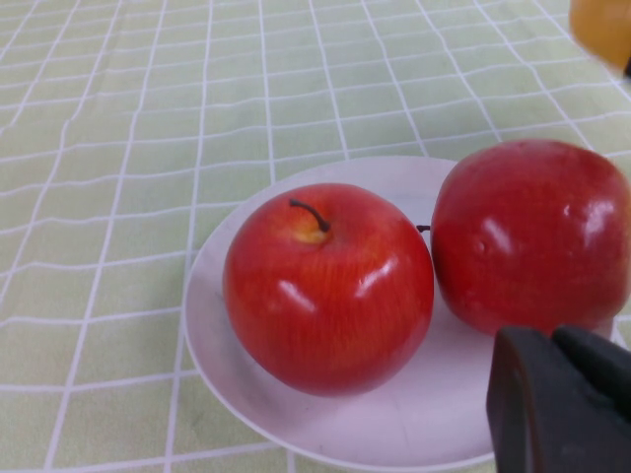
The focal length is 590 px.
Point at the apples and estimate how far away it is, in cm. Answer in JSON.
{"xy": [329, 286], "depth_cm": 19.9}
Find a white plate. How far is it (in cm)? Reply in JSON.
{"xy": [325, 425], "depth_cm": 23.6}
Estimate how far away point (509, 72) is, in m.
0.44
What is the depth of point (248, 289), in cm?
20.9
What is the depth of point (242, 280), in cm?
21.2
